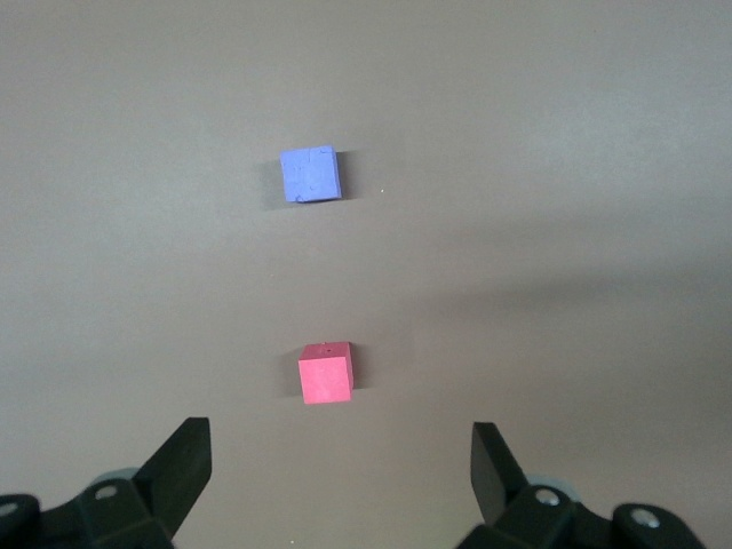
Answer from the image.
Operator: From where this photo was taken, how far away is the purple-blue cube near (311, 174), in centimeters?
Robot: About 51.3 centimeters
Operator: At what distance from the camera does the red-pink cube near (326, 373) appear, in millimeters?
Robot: About 554 millimeters
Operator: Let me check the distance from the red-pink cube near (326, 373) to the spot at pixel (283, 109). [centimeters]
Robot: About 33.6 centimeters
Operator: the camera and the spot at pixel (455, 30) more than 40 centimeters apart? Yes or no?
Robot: Yes
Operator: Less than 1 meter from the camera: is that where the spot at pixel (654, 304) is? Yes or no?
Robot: Yes
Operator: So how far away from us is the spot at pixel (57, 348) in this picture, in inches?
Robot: About 24.2 inches
